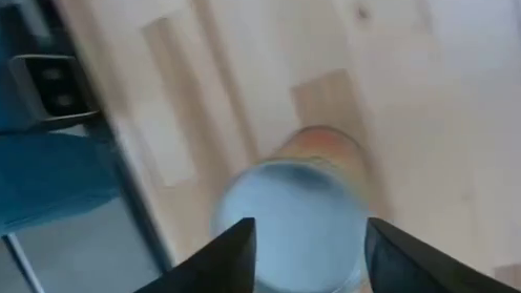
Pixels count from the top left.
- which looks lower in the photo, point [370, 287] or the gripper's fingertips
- In the photo, point [370, 287] appears lower than the gripper's fingertips.
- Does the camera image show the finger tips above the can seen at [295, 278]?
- Yes.
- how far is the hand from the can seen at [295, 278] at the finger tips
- The gap between the jaw tips and the can seen at [295, 278] is about 0.038 m.
